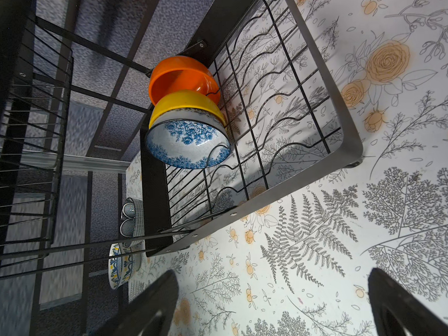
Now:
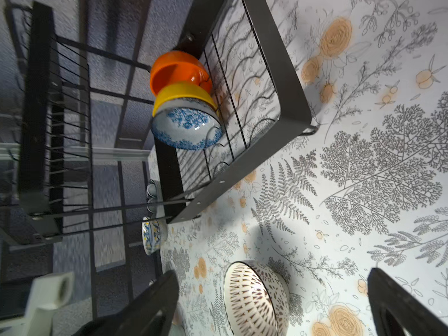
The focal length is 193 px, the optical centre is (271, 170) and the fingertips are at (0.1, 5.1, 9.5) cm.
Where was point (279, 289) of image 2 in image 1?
out of view
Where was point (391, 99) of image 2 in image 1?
out of view
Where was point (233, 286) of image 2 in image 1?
out of view
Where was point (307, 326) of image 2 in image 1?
out of view
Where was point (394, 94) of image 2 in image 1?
out of view
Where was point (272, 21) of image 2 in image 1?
[310, 35]
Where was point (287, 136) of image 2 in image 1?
[330, 169]
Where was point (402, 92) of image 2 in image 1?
out of view
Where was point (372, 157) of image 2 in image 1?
[440, 203]
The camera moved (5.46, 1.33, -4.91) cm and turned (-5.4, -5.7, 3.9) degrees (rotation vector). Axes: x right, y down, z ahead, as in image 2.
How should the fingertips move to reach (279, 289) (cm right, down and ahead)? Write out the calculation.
Same point in image 1: out of view, so can't triangulate
Depth by eye: about 24.6 cm
Right of the camera: about 1.0 cm
Down from the camera: about 14.2 cm
From the fingertips = (right, down, depth) - fingertips = (1.0, 14.2, 24.6) - (0.1, 5.1, 9.5) = (0.9, 9.1, 15.1) cm
Between the fingers? no
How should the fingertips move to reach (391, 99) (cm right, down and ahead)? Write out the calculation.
Same point in image 1: out of view, so can't triangulate
Depth by eye: about 18.3 cm
Right of the camera: about 11.4 cm
Down from the camera: about -6.3 cm
From the fingertips = (right, down, depth) - fingertips = (11.4, -6.3, 18.3) - (0.1, 5.1, 9.5) = (11.3, -11.4, 8.8) cm
Between the fingers? no
